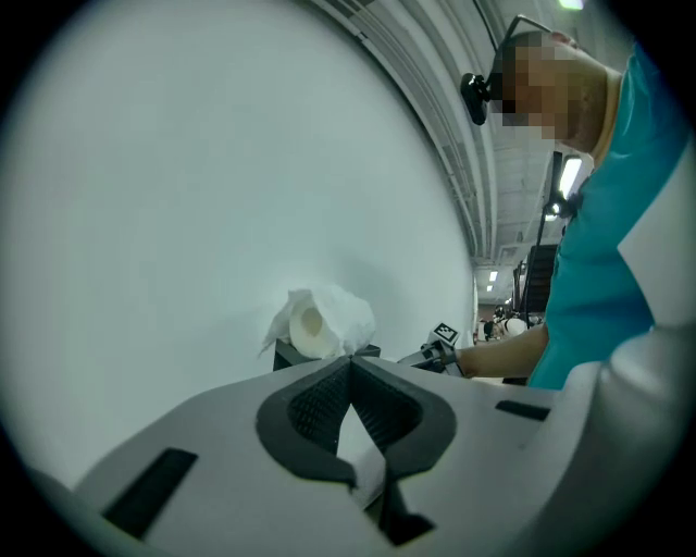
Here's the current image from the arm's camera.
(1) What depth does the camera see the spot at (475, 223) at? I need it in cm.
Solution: 202.6 centimetres
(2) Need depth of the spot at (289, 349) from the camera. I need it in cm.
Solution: 21.2 centimetres
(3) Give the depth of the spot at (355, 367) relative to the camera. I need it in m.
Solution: 0.095 metres
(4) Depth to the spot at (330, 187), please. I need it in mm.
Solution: 336 millimetres
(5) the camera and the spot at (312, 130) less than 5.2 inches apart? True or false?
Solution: false
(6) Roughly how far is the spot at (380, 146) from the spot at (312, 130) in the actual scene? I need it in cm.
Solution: 33.1 centimetres
